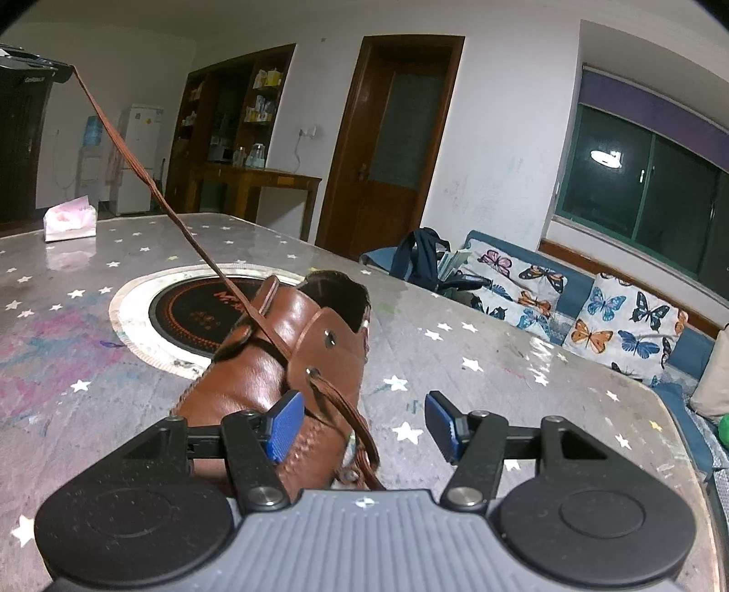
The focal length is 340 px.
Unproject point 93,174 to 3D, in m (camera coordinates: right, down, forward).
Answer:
(-3.314, -1.730, 2.875)

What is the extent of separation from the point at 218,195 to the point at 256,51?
1.728 metres

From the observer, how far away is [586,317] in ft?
4.803

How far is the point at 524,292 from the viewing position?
5.328 feet

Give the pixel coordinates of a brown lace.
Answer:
(150,182)

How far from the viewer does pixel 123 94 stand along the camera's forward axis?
2.738 m

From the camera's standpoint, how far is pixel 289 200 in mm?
2777

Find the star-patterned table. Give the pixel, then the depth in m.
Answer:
(501,364), 0.403 m

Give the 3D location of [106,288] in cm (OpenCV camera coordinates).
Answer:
(-33.0, -3.6, 34.2)

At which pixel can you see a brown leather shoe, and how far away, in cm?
(283, 359), 18.5 cm

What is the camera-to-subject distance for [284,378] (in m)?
0.181

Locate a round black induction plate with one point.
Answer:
(201, 315)

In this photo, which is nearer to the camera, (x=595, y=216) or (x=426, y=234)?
(x=426, y=234)

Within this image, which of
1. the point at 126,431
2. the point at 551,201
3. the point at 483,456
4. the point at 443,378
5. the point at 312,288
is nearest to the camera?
the point at 483,456

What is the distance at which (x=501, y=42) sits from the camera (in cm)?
154.1

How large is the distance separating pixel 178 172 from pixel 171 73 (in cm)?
151.0

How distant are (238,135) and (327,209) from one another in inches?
60.16

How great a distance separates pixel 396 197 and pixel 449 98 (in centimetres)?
87.7

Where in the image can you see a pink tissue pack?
(67, 224)

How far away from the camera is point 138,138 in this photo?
2976 millimetres

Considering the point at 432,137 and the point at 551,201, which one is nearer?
the point at 551,201

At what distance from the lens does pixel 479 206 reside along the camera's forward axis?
194.3cm
